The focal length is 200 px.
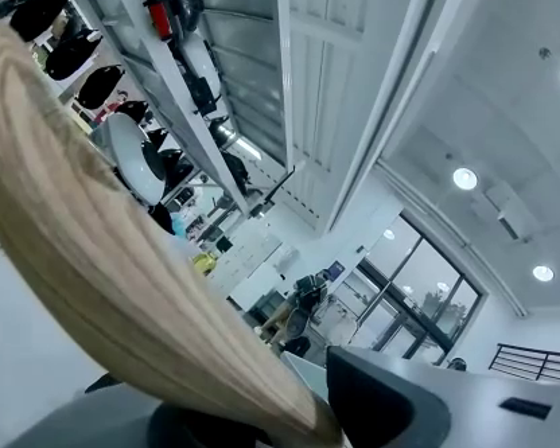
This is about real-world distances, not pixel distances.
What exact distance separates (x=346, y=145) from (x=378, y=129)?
36.2 cm

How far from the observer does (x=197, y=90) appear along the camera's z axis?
0.57m

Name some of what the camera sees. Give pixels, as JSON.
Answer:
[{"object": "wooden handle", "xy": [89, 249]}]

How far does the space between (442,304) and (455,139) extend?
3.96m

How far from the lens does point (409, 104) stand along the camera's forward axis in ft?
10.52

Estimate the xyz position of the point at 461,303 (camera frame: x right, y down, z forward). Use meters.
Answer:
(4.825, 1.970, 3.972)

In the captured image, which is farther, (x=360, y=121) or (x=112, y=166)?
(x=360, y=121)

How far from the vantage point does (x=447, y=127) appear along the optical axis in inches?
130.33

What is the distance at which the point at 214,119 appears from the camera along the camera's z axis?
1.38 meters

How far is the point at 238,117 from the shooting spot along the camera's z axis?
1.42m

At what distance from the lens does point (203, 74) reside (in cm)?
59.0

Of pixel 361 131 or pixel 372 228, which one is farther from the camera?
pixel 372 228

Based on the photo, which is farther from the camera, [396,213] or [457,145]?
[396,213]

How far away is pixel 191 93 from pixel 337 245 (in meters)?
4.22

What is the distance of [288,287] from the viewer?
412.4 centimetres

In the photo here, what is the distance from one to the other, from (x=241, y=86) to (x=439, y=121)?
4380 mm

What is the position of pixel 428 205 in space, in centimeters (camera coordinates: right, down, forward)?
(342.5, -53.3, 407.8)

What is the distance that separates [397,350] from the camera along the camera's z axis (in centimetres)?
372.7
